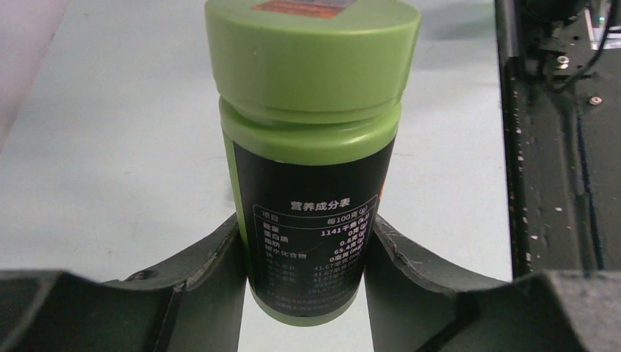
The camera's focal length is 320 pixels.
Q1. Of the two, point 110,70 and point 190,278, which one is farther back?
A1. point 110,70

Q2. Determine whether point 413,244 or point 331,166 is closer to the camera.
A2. point 331,166

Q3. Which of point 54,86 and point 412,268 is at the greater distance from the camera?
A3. point 54,86

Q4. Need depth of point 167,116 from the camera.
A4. 0.442 metres

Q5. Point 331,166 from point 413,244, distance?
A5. 0.044 metres

